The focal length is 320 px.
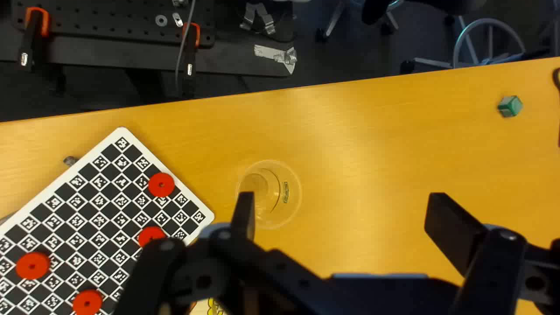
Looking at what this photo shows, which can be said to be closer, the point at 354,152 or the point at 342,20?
the point at 354,152

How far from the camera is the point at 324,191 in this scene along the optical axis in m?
0.581

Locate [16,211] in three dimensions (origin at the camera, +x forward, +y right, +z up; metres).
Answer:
(0.449, -0.370, -0.073)

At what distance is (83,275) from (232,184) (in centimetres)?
24.9

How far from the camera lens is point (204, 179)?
1.712 ft

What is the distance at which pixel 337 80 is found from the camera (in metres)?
1.546

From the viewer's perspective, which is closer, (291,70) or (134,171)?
(134,171)

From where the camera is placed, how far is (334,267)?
58.6 centimetres

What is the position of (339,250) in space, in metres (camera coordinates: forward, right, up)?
(0.589, 0.106, -0.168)

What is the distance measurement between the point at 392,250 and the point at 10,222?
61.5cm

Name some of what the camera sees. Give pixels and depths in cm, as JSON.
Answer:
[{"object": "small green cube", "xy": [510, 106], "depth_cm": 67.4}, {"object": "table", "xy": [339, 208], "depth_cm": 58.9}]

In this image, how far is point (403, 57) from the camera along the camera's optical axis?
5.406ft

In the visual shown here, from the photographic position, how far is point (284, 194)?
509 millimetres

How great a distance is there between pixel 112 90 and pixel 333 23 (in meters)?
1.019

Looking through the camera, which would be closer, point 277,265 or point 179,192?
point 277,265

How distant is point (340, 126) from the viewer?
1.935 ft

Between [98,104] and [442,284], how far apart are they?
1509mm

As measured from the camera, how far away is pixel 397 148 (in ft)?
2.044
